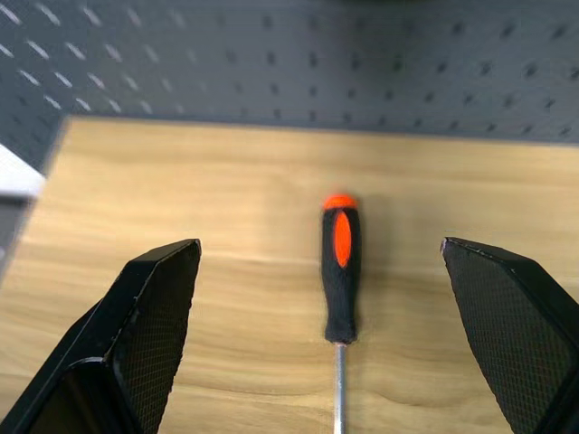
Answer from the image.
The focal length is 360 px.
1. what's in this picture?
a screwdriver with a black and orange handle lies on a light wooden surface between two black gripper fingers, with a dark panel full of holes behind it.
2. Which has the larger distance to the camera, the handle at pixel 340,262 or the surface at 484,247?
the handle at pixel 340,262
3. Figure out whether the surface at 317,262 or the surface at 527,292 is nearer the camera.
the surface at 527,292
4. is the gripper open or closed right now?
it's open.
